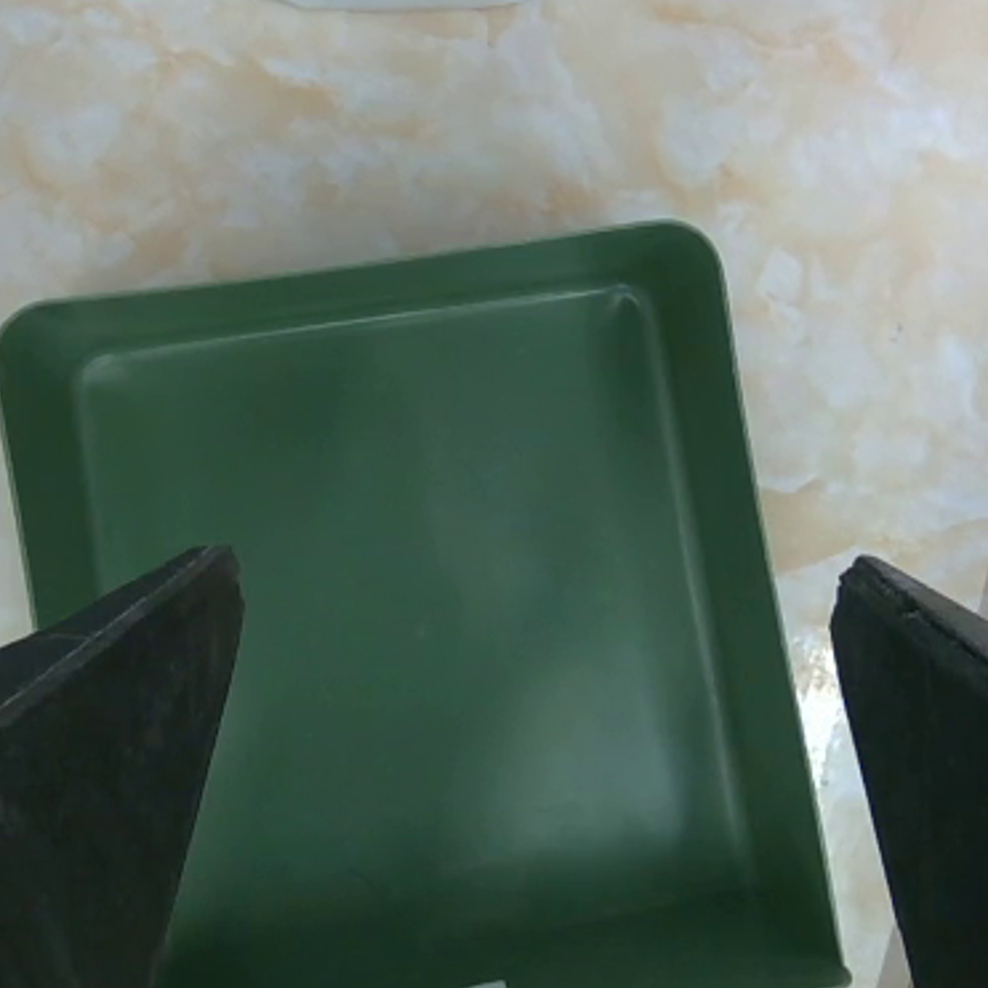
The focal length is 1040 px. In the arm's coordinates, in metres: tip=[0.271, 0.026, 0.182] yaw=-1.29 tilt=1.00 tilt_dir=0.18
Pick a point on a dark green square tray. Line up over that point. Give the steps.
Dark green square tray: pixel (512, 770)
Going straight down, the gripper lands at: (455, 583)
Offset right in the picture ≈ 0.017 m
Offset up in the picture ≈ -0.055 m
Picture right, in the arm's axes = (cos(yaw), sin(yaw)) = (cos(-1.29), sin(-1.29)) = (0.277, -0.961)
Picture up, in the arm's axes = (-sin(yaw), cos(yaw)) = (0.961, 0.277)
Move = offset right · picture right + offset up · picture up = 0.017 · (0.277, -0.961) + (-0.055) · (0.961, 0.277) = (-0.048, -0.032) m
Goal = tip + move = (0.271, 0.026) + (-0.048, -0.032) = (0.223, -0.006) m
Length of the move = √((-0.048)² + (-0.032)²) = 0.058 m
Lined up to begin with (within 0.02 m)? 0.058 ≥ 0.02, so no
